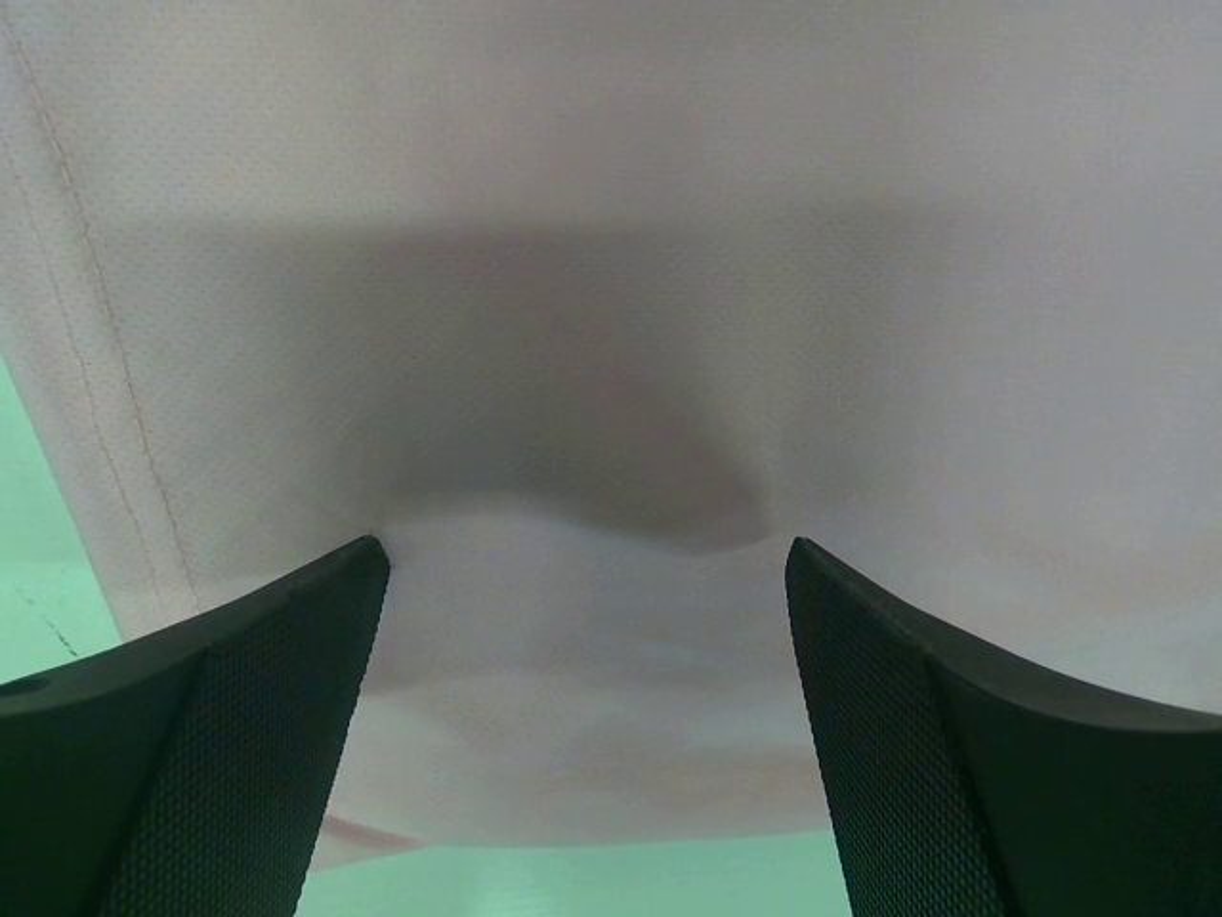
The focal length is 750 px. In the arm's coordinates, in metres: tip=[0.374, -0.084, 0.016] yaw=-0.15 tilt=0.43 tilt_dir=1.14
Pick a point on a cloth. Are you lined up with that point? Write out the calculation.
Cloth: pixel (587, 300)
Spot straight below the gripper: (578, 536)
Error right in the picture ≈ 0.002 m
Error up in the picture ≈ 0.049 m
Picture right, in the arm's axes = (cos(yaw), sin(yaw)) = (cos(-0.15), sin(-0.15)) = (0.989, -0.149)
Picture up, in the arm's axes = (-sin(yaw), cos(yaw)) = (0.149, 0.989)
Move = error right × picture right + error up × picture up = 0.002 × (0.989, -0.149) + 0.049 × (0.149, 0.989) = (0.009, 0.048) m
Goal = tip + move = (0.374, -0.084) + (0.009, 0.048) = (0.383, -0.036) m
Distance to move = √(0.009² + 0.048²) = 0.049 m
Lined up (within 0.02 m)? 0.049 ≥ 0.02, so no
